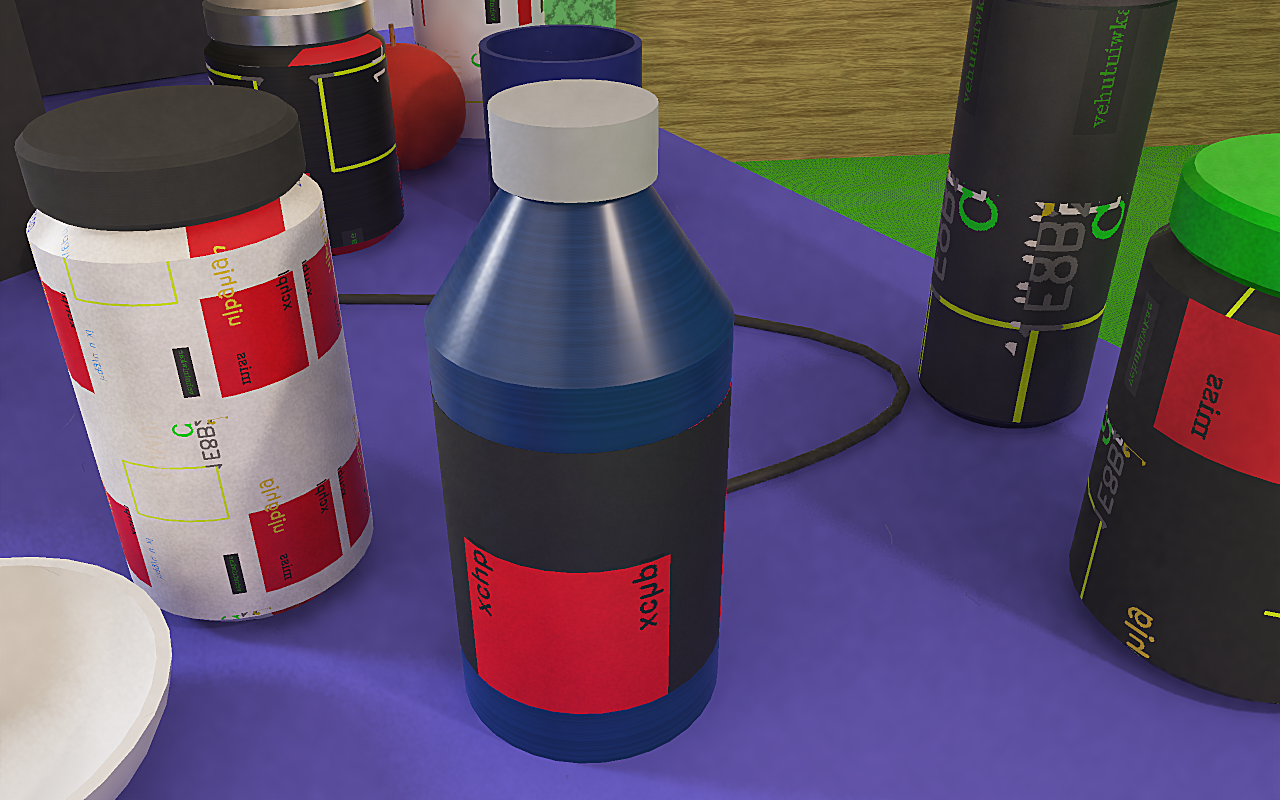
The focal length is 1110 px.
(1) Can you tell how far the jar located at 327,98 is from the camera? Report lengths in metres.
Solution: 0.433
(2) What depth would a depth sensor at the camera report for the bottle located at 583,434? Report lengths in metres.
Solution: 0.195
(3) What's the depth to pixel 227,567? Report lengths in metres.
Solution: 0.260
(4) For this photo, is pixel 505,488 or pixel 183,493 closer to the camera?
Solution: pixel 505,488
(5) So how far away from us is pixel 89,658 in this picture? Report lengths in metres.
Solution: 0.250
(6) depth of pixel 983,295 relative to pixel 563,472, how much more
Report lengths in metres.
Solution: 0.132
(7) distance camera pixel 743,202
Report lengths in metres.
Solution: 0.524
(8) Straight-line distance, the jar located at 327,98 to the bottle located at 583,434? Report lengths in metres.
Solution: 0.291
